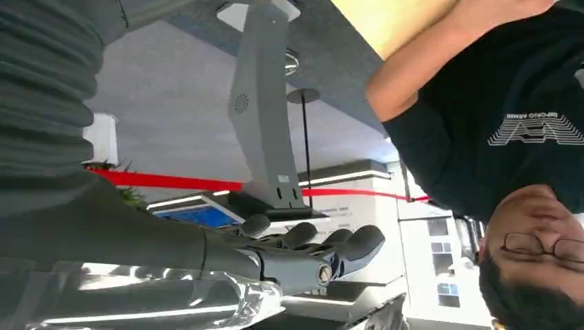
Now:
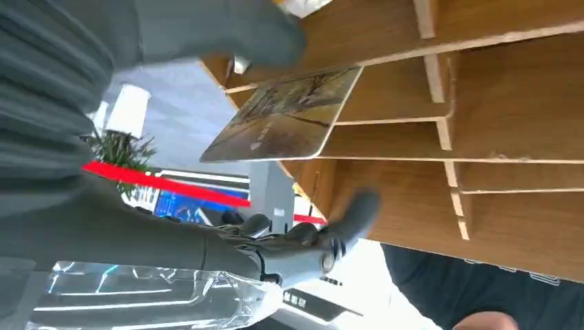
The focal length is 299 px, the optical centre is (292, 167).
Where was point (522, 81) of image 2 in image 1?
out of view
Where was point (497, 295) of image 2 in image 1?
[530, 168]
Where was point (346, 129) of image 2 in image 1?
out of view
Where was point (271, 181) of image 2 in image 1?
[268, 151]
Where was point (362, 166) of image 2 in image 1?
out of view
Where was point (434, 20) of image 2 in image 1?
out of view
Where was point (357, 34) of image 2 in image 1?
out of view
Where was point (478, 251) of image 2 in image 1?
out of view
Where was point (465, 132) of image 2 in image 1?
out of view
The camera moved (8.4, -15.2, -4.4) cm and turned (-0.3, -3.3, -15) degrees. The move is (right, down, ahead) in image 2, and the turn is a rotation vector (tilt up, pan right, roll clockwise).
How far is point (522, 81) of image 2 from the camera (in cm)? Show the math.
In image 1: out of view, so can't triangulate
Estimated depth ≈ 11.6 cm
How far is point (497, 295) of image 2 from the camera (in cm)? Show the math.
In image 1: (530, 168)
Lens distortion: small
With the camera's turn undone = (530, 168) rotated by (0.3, 3.3, 15) degrees = (550, 233)
Shift in y = 233 − 295 = -62 px
Pixels from centre = 233 − 167 = 66 px
Depth = (focal length × move down − pixels from centre × move ahead) ÷ shift = (299 × (-15.2) − 66 × (-4.4)) ÷ (-62) = (-4544.8 − (-290.4)) ÷ (-62) = -4254.4 ÷ (-62) = 68.6 cm
